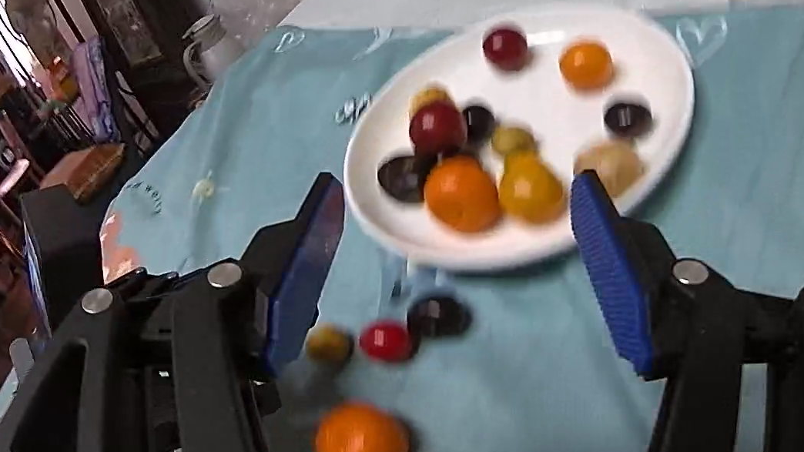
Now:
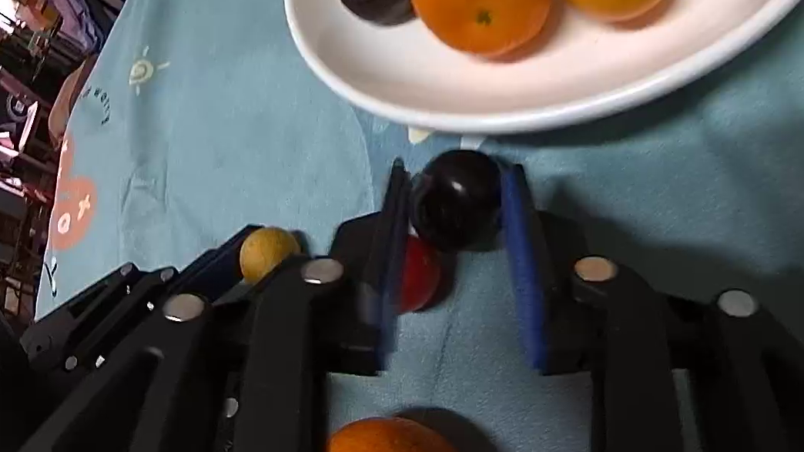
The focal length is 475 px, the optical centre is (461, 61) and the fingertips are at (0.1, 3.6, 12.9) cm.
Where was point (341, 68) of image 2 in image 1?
[374, 223]
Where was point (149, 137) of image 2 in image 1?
[204, 240]
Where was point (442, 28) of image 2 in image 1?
[436, 214]
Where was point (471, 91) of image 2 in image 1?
[446, 249]
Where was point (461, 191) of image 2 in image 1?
[437, 317]
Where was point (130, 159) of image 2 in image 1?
[186, 251]
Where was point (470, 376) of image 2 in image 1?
[416, 397]
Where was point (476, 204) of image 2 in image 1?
[443, 323]
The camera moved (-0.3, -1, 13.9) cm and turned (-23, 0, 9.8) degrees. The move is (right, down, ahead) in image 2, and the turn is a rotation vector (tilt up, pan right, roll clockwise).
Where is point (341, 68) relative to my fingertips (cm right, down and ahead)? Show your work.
In image 1: (374, 223)
Lens distortion: small
Corrected for the turn = (374, 223) rotated by (23, 0, -9.8) degrees = (390, 39)
Shift in x = 390 − 341 = 49 px
Pixels from centre = 390 − 461 = -71 px
Depth = (focal length × move right − pixels from centre × move ahead) / shift = (475 × (-0.3) − (-71) × 13.9) / 49 = (-142.5 − (-986.9)) / 49 = 844.4 / 49 = 17.2 cm
Right of the camera = (x − centre x) × depth / focal length = (341 − 461) × 17.2 / 475 = -4.3 cm
Down from the camera = (y − centre y) × depth / focal length = (68 − 61) × 17.2 / 475 = 0.3 cm
From the fingertips = (right, down, depth) − fingertips = (-4.3, 0.3, 17.2) − (0.1, 3.6, 12.9) = (-4.4, -3.3, 4.3) cm
Between the fingers? no
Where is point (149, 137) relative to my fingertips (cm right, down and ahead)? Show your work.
In image 1: (204, 240)
Lens distortion: too large to triangulate
Depth ≈ 27.4 cm
Right of the camera ≈ -21.6 cm
Down from the camera ≈ 5.3 cm
From the fingertips = (right, down, depth) − fingertips = (-21.6, 5.3, 27.4) − (0.1, 3.6, 12.9) = (-21.7, 1.7, 14.5) cm
Between the fingers? no
